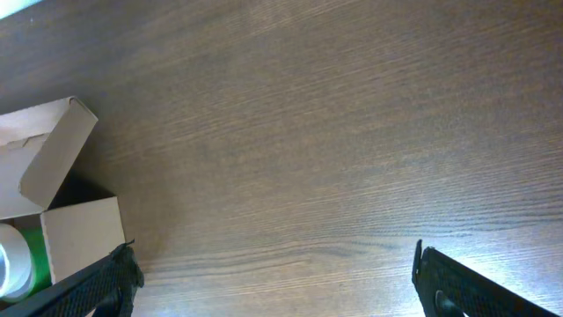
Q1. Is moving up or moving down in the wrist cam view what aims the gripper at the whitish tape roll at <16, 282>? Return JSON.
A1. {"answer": "down"}

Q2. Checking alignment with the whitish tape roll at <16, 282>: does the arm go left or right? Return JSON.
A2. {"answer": "left"}

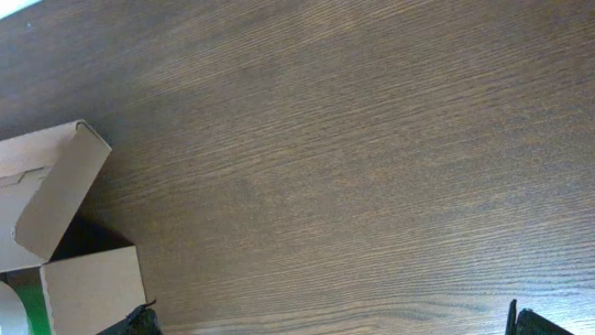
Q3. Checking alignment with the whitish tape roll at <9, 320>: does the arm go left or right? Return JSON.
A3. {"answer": "left"}

